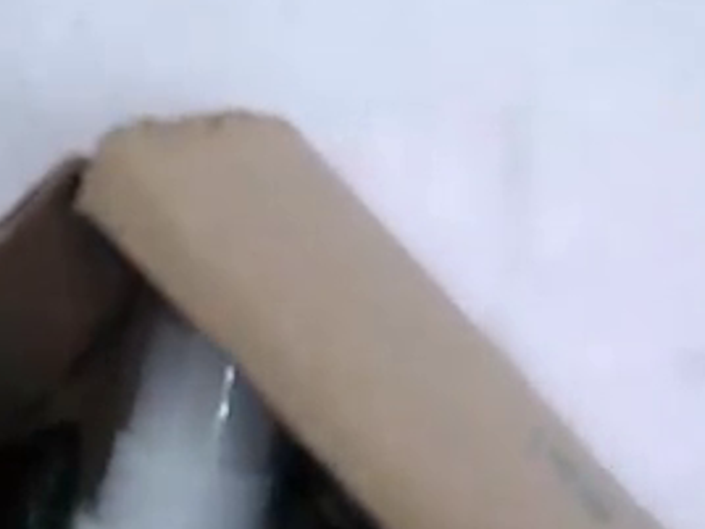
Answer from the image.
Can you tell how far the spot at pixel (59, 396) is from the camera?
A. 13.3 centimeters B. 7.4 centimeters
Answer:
A
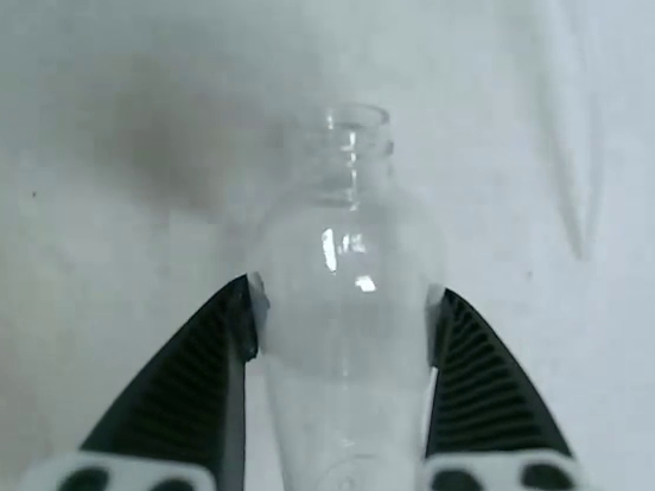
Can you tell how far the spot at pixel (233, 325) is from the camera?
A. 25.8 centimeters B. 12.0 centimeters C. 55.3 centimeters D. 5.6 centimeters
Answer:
B
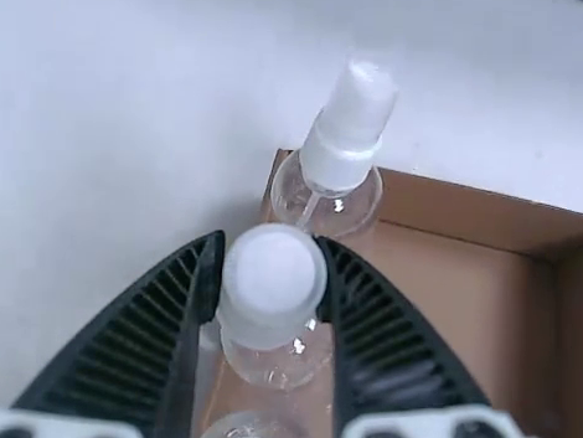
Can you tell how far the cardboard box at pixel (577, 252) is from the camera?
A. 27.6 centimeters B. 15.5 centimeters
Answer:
A
